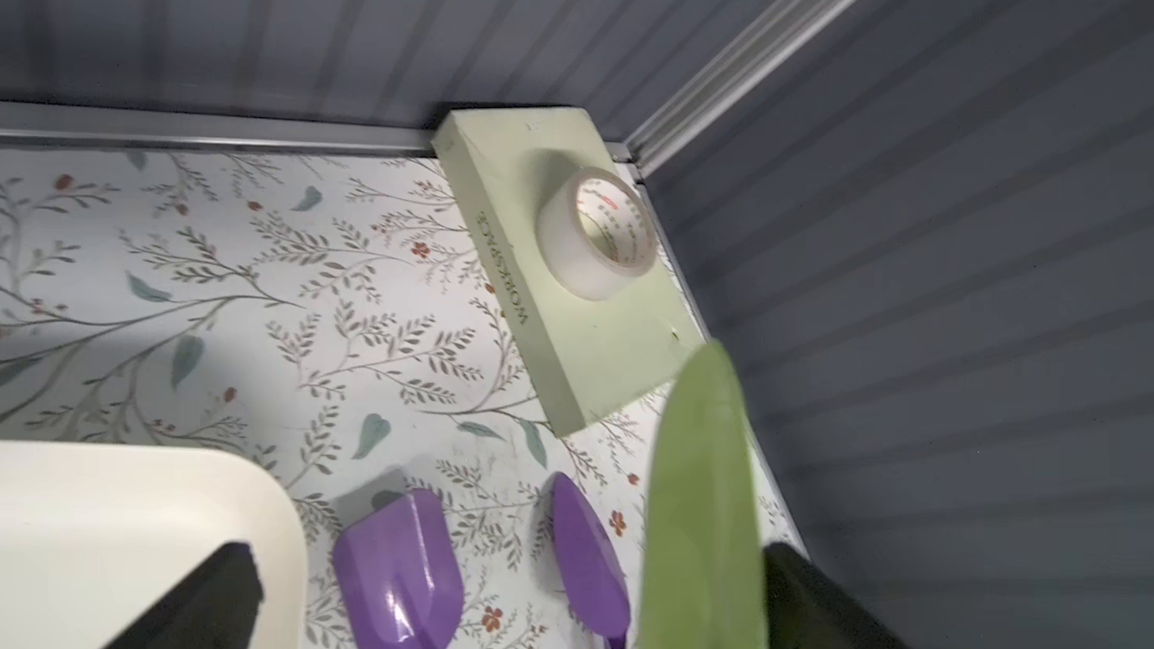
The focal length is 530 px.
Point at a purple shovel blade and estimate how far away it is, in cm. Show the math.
Position in the image: (395, 559)
Edges: (349, 617), (463, 584)
Size in pixels = sqrt((463 - 349)**2 + (617 - 584)**2) = 119 px
Real size ~ 6.7 cm
Depth = focal length * real size / size in pixels = 530 * 6.7 / 119 = 29.8 cm
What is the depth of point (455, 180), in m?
0.466
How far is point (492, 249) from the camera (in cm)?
44.6
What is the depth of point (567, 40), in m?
0.471
